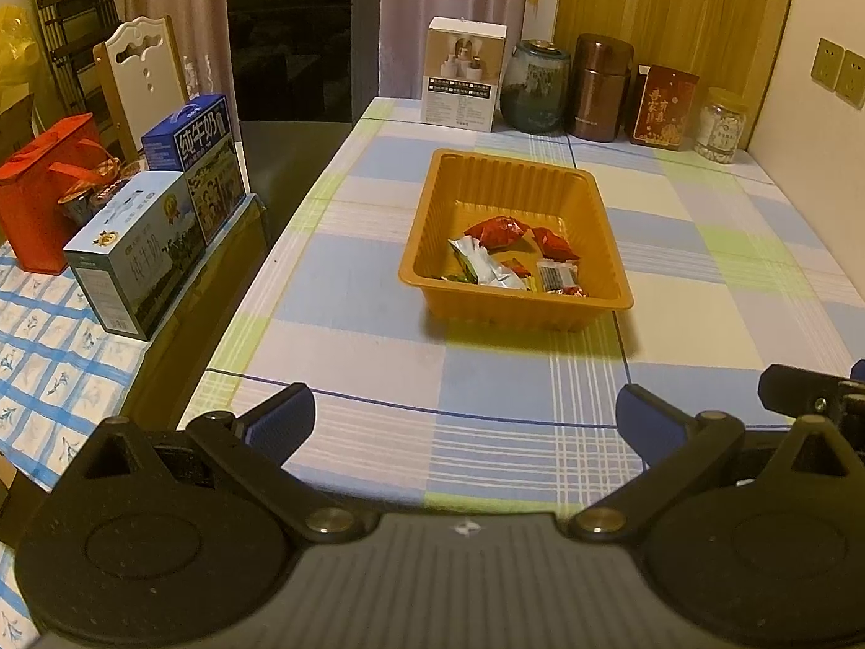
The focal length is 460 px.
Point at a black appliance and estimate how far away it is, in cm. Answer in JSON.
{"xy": [302, 48], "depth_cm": 91.2}
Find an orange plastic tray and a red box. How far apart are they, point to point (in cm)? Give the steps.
Orange plastic tray: at (466, 181), depth ≈ 61.4 cm
Red box: at (665, 108), depth ≈ 80.5 cm
Gap in the image plane ≈ 43.7 cm
Depth gap = 80.5 - 61.4 = 19.1 cm
Distance = √(gap in the image plane² + depth gap²) = √(43.7² + 19.1²) = 47.7 cm
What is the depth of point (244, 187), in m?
1.079
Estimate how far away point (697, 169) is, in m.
0.813
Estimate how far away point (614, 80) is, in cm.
78.1
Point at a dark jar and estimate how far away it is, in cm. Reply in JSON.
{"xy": [536, 85], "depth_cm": 78.9}
